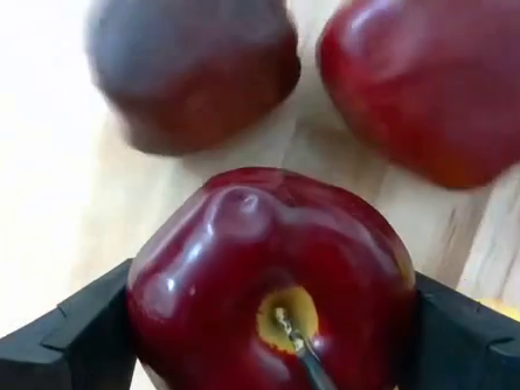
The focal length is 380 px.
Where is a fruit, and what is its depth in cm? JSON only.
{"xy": [276, 256], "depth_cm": 7.3}
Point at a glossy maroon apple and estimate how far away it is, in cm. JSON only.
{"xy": [195, 68], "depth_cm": 12.5}
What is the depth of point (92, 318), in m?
0.070
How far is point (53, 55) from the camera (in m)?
0.195
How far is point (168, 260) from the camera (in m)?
0.076
